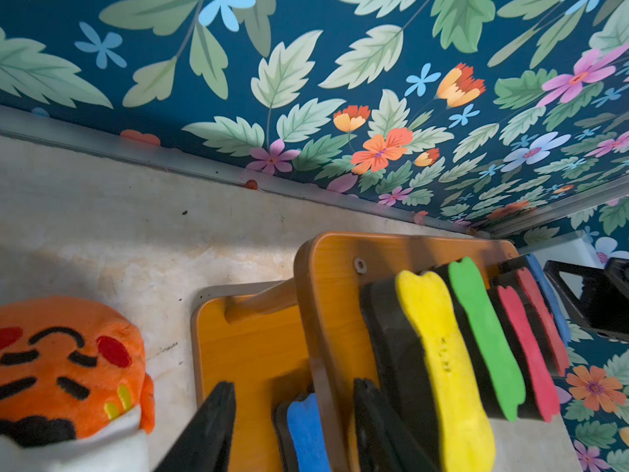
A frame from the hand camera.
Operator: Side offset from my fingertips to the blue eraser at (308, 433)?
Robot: The lateral shift required before the jaws line up with the blue eraser at (308, 433) is 0.3 inches to the right.
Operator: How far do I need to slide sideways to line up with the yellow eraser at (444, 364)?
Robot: The horizontal offset in the image from the tool tip to the yellow eraser at (444, 364) is 2.1 inches to the right.
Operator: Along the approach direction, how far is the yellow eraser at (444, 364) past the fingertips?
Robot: In the gripper's forward direction, the gap from the tips to the yellow eraser at (444, 364) measures 0.4 inches.
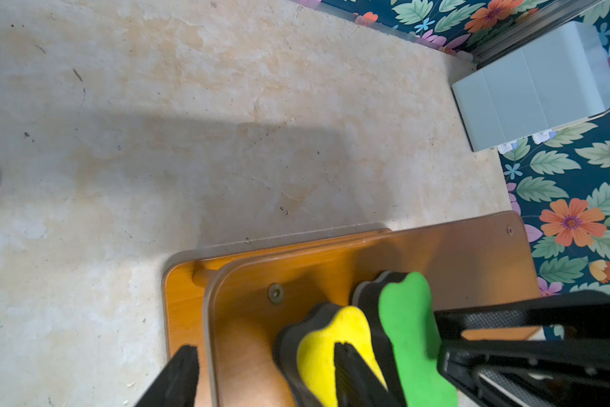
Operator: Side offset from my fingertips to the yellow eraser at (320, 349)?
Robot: The lateral shift required before the jaws line up with the yellow eraser at (320, 349) is 0.8 inches to the right.
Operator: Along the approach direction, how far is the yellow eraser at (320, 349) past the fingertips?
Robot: In the gripper's forward direction, the gap from the tips to the yellow eraser at (320, 349) measures 0.3 inches.
